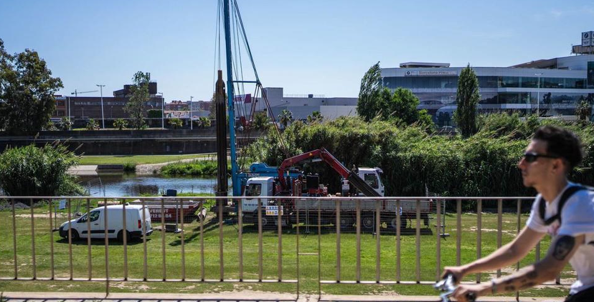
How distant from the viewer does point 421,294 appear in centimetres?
615

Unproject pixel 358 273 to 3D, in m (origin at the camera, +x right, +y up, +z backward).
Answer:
(0.62, -1.24, -5.21)

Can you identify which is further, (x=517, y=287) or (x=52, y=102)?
(x=52, y=102)

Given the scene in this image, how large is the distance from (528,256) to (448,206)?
13019 millimetres

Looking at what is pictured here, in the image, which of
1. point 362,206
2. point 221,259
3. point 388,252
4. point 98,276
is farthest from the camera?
point 362,206

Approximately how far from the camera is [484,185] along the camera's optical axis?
24.9 meters

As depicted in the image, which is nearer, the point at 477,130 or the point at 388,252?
the point at 388,252

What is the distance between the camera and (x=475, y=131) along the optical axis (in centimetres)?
4408

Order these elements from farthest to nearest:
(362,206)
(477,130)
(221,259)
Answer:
(477,130), (362,206), (221,259)

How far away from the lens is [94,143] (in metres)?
67.1

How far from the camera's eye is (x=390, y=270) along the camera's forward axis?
8659 mm

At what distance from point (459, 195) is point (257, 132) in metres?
49.4

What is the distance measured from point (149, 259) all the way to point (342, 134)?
57.6ft

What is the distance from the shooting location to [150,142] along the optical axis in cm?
6835

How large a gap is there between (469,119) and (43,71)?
52.6 meters

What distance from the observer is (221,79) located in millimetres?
20726

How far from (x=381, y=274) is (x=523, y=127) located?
1239 inches

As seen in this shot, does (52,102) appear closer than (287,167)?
No

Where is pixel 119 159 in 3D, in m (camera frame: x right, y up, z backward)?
(-20.48, -0.93, -57.87)

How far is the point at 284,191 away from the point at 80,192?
12.4m

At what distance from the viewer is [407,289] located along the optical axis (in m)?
6.41

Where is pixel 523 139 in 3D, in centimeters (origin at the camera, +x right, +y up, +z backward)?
(1401, 75, -3208)

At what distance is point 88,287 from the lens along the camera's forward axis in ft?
19.9
